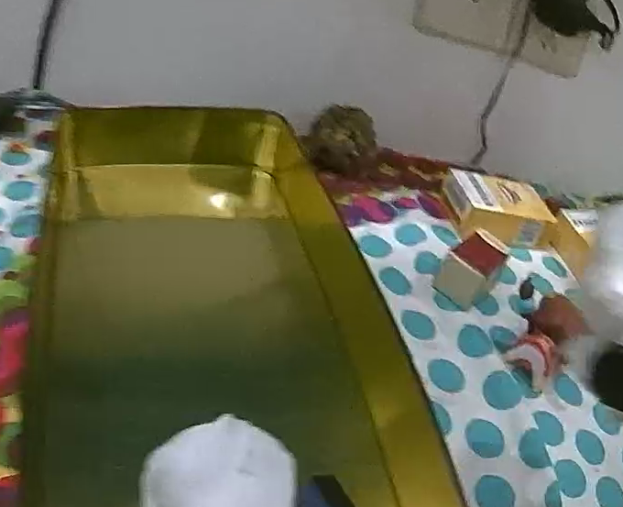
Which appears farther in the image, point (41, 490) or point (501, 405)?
point (501, 405)

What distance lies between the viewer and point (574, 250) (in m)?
0.43

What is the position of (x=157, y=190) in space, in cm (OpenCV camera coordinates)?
(-10.2, -4.3, 36.7)

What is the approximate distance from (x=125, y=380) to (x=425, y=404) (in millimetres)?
136

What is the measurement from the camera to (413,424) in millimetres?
222

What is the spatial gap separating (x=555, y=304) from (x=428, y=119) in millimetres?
227

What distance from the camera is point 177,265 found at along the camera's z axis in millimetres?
316

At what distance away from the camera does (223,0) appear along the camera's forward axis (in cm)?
40.9

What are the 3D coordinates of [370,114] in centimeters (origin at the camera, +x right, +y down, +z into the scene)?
(5.7, -12.1, 48.7)

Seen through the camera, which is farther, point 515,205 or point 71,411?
point 515,205

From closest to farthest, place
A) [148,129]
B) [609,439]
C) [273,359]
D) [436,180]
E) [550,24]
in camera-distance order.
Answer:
[273,359] → [609,439] → [148,129] → [550,24] → [436,180]

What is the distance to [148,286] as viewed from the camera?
0.974 feet

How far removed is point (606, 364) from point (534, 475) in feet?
0.42

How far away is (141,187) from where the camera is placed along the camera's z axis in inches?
14.40

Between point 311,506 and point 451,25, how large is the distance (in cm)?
42.8

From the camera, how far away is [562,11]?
0.39 meters

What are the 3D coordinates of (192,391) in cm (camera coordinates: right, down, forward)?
(-5.4, 6.4, 25.1)

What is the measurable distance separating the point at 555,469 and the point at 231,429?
0.20 m

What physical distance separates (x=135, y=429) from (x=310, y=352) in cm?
10.0

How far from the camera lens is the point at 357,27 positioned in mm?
437

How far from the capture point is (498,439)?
28.1cm

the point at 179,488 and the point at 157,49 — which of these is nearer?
the point at 179,488

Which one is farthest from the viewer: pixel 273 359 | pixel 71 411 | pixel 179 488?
pixel 273 359
